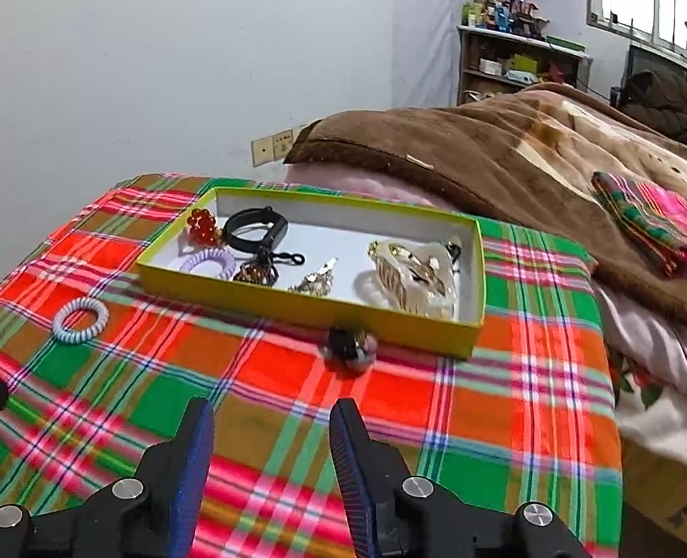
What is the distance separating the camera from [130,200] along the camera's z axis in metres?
0.464

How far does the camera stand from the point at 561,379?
0.861ft

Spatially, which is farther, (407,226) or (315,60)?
(315,60)

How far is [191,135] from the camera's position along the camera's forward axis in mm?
1041

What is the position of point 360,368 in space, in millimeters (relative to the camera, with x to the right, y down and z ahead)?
(12, 58, 263)

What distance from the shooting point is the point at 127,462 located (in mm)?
199

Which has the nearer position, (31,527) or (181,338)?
(31,527)

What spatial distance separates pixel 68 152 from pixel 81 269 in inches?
25.43

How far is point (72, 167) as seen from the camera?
2.611 feet

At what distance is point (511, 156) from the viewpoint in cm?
61.7

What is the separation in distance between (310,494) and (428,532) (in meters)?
0.154

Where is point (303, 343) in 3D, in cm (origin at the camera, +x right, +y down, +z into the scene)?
(-2.8, 4.5, 28.6)

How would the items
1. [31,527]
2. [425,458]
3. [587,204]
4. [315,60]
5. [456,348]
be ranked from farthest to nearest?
[315,60]
[587,204]
[456,348]
[425,458]
[31,527]

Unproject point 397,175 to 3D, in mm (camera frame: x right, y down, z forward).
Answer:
(73, -135, 524)

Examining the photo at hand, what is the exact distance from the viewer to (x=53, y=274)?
338mm

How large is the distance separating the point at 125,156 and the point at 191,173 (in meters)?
0.221

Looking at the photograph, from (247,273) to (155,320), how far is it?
3.35 inches

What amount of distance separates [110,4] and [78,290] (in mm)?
810

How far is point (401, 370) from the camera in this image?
10.61 inches

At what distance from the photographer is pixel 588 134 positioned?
0.851m

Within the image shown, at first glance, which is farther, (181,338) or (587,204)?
(587,204)

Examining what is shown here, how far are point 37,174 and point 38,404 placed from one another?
0.775 metres

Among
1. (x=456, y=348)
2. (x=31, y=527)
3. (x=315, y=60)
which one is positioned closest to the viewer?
(x=31, y=527)
